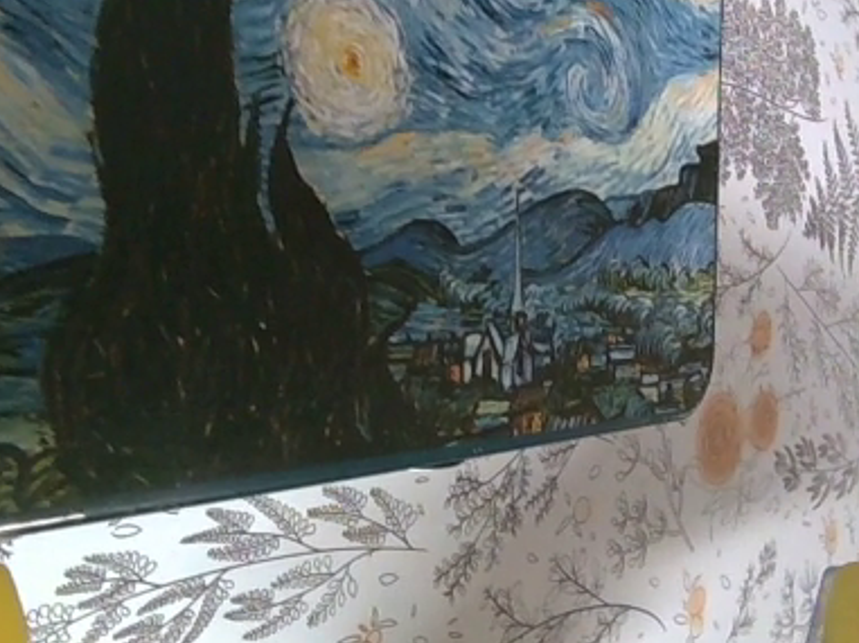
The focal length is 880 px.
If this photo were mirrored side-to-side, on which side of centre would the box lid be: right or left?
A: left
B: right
B
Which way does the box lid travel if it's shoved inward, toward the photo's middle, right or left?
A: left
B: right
B
